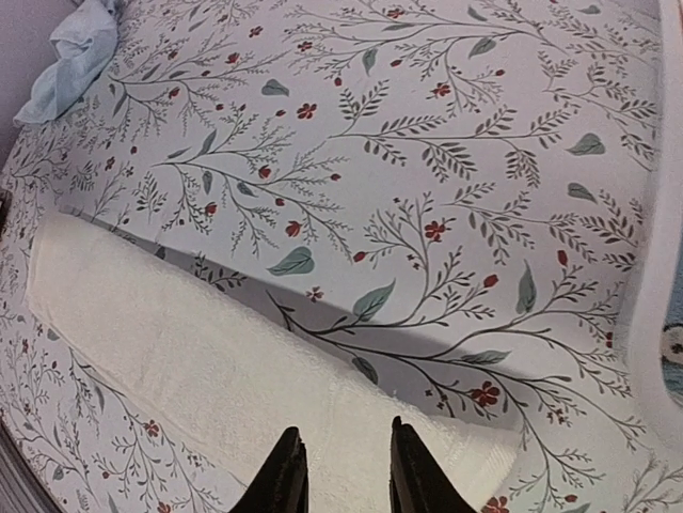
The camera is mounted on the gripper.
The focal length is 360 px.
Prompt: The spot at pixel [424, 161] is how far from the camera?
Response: About 240 millimetres.

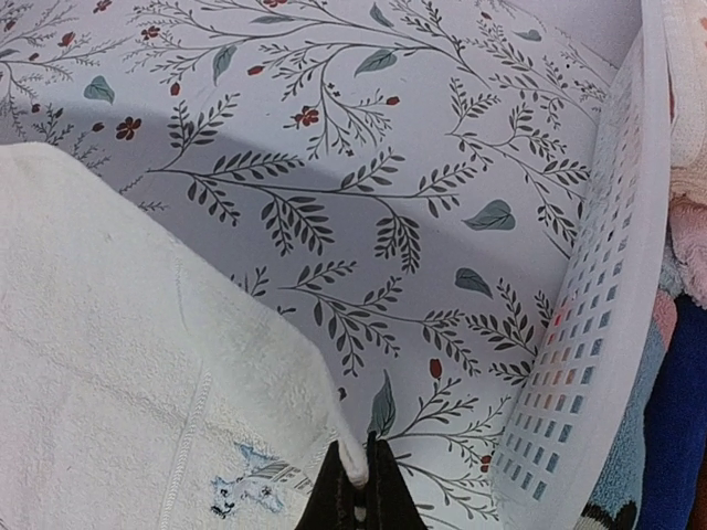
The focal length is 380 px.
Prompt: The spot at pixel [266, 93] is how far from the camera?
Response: About 198 millimetres.

